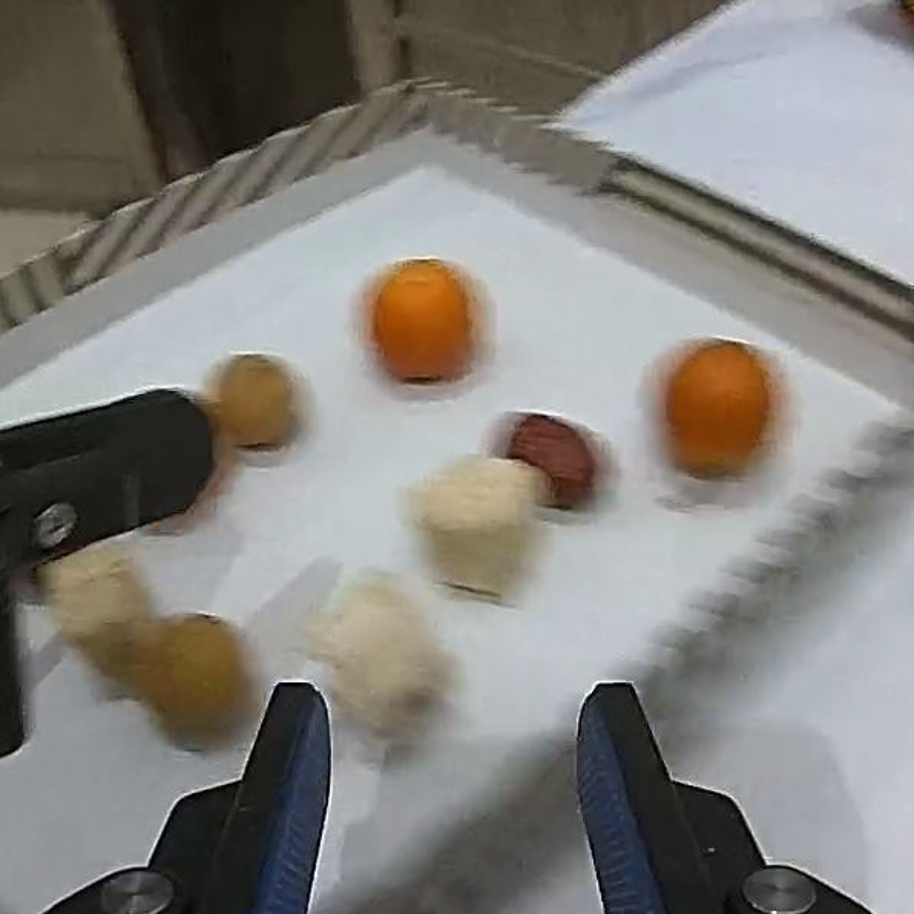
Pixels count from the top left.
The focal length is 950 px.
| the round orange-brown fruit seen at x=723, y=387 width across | 2.7 centimetres |
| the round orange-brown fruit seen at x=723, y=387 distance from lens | 20.6 centimetres |
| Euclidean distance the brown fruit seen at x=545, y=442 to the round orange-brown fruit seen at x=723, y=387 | 4.3 centimetres |
